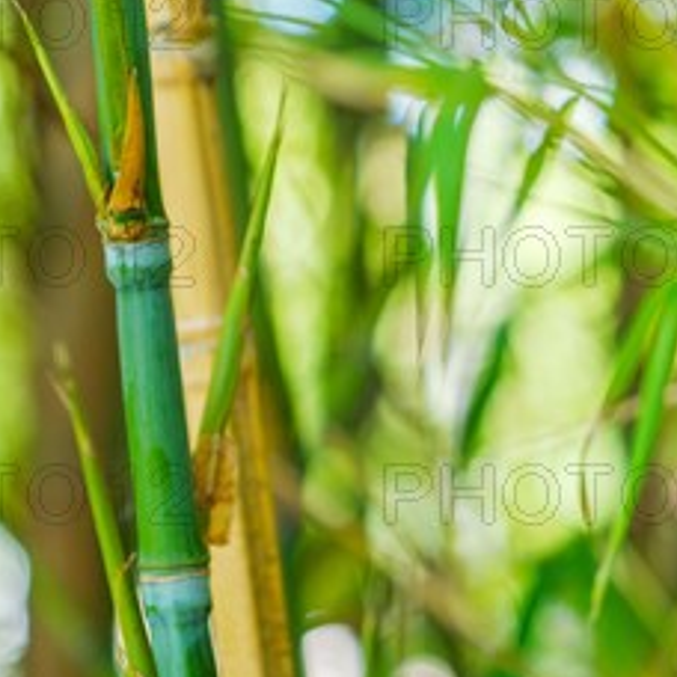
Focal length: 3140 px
**Question:** Distance of the green stem segment near (164, 509) from the lens? Measure in mm.
**Answer:** ~1044 millimetres.

**Question:** Find the distance between the bamboo leaf near (230, 357) and the camera. Measure in mm.
**Answer:** ~1066 millimetres.

**Question:** I'd like to know the distance between the bamboo leaf near (230, 357) and the green stem segment near (164, 509). Measure in mm.
**Answer:** ~58 millimetres.

**Question:** Work out how far the spot at (135, 241) is from the camera's viewpoint. Measure in mm.
**Answer:** ~1023 millimetres.

**Question:** From the spot at (138, 301), how far is the spot at (179, 613)? Measure in mm.
**Answer:** ~104 millimetres.

